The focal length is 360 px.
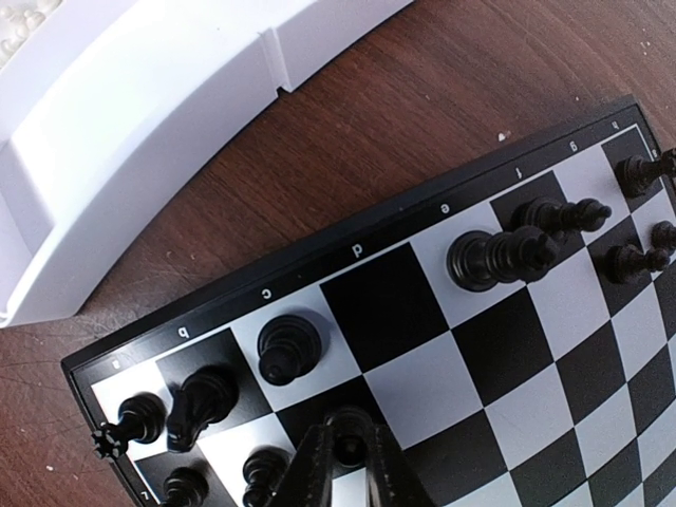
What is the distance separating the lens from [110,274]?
12.5 cm

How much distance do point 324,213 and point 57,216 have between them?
4.69 inches

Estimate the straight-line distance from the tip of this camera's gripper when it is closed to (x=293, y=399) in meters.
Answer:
0.024

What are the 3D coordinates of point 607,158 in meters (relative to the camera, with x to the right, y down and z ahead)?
(0.110, -0.038, 0.118)

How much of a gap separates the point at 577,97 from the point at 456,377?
0.462ft

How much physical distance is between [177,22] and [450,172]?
138 mm

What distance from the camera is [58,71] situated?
123 millimetres

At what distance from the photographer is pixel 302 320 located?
0.104 metres

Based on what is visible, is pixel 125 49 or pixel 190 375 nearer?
pixel 190 375

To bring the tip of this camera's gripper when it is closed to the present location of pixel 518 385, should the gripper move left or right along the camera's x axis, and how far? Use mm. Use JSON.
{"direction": "right", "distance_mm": 59}

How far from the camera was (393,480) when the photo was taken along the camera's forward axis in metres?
0.064

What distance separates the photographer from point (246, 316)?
4.30 inches

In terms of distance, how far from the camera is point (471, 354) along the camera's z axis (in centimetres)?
11.0

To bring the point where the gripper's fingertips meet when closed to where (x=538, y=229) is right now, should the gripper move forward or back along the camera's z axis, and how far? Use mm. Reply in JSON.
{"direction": "back", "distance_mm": 20}

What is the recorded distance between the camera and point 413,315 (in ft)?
0.363

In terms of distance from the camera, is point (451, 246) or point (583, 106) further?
point (583, 106)

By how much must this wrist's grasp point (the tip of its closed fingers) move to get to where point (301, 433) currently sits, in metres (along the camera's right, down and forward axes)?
(-0.015, 0.005, 0.015)

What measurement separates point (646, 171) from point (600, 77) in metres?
0.068

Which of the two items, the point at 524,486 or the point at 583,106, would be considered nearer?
the point at 524,486

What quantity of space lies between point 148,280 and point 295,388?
7.1 centimetres

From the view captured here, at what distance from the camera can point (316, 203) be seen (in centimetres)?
12.9

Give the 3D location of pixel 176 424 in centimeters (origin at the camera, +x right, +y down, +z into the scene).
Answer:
(-4.3, 4.5, 7.9)

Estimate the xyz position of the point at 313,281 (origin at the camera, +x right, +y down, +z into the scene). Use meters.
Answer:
(-0.009, 0.010, 0.111)

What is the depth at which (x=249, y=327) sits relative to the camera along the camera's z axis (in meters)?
0.109

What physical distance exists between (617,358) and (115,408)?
0.640ft
